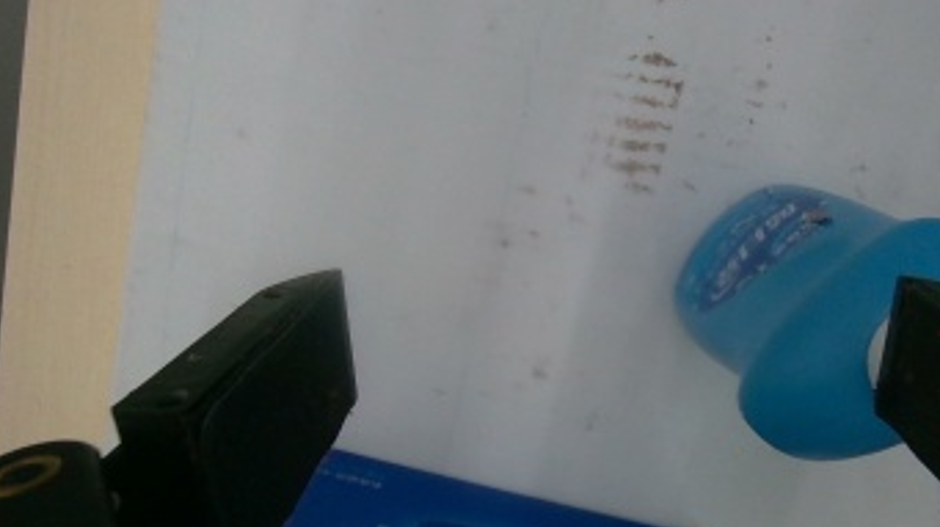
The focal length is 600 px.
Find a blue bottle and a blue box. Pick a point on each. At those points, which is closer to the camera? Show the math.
Blue bottle: at (800, 257), depth: about 20.1 cm
Blue box: at (395, 525), depth: about 29.4 cm
Comparison: 20.1 < 29.4
Closer to the camera: blue bottle
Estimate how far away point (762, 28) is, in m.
0.307
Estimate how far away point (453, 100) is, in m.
0.314
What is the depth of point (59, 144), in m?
0.325
